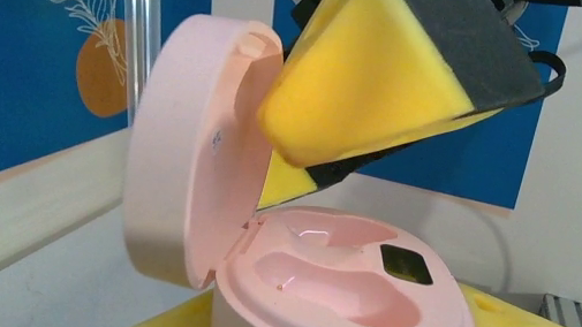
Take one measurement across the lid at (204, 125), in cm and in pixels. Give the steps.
Real span ≈ 4.3 cm
Edge pixels: (173, 282), (226, 19)
Span in the image = sqrt((226 - 173)^2 + (282 - 19)^2) = 268 px
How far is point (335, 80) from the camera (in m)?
0.084
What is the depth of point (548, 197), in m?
0.658
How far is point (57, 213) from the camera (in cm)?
69.7
